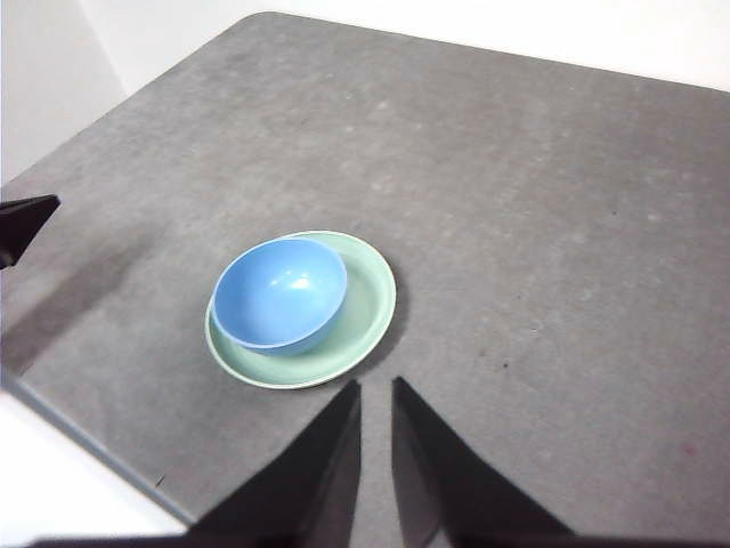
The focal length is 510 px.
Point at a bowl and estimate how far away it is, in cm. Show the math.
Pixel: (281, 296)
Edges: (213, 296), (343, 296)
Apparent size = 343 − 213 = 130 px
Physical size ≈ 12.9 cm
Distance from the camera = focal length × physical size / apparent size = 510 × 12.9 / 130 = 50.6 cm
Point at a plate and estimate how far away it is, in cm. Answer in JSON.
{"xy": [372, 303], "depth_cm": 54.5}
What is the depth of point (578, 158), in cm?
65.7
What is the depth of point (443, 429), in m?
0.095
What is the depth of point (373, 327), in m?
0.524
